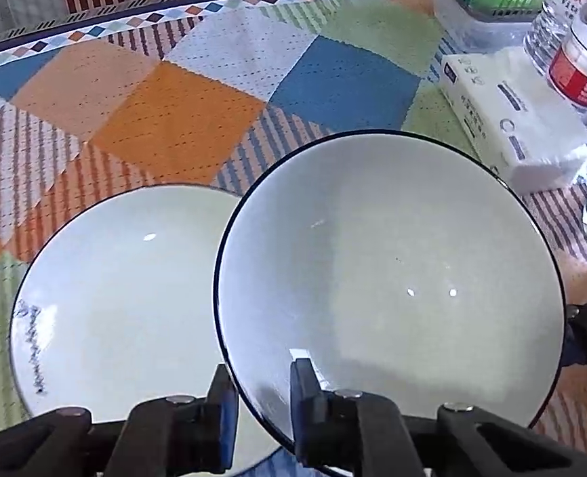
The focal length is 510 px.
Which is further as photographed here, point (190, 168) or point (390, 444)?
point (190, 168)

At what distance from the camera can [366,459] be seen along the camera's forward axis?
75mm

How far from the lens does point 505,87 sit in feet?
1.377

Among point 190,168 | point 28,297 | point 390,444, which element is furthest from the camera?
point 190,168

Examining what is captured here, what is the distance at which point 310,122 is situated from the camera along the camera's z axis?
1.476 feet

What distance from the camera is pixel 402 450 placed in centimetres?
7.7

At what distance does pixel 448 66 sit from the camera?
0.442 meters

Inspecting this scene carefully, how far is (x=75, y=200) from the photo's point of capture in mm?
393

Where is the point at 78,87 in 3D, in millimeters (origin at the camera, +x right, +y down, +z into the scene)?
(-213, -154, 460)

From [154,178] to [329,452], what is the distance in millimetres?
346

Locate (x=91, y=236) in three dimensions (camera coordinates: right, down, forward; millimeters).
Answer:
(-137, -2, 327)

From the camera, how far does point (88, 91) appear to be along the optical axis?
45.7 centimetres

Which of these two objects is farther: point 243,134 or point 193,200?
point 243,134

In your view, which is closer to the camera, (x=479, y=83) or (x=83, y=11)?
(x=479, y=83)

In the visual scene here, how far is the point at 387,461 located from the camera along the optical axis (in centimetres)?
7.4

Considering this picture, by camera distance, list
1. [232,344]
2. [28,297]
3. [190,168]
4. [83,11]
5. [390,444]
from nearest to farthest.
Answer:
[390,444]
[232,344]
[28,297]
[190,168]
[83,11]

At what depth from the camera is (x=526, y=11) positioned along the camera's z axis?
18.50 inches

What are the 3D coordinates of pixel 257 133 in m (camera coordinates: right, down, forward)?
(-0.031, -0.092, 0.439)

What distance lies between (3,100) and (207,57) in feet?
0.716

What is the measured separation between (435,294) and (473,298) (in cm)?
1.5

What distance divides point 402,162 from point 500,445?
0.112m

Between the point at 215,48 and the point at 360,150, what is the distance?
380 mm

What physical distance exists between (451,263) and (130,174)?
1.005 ft
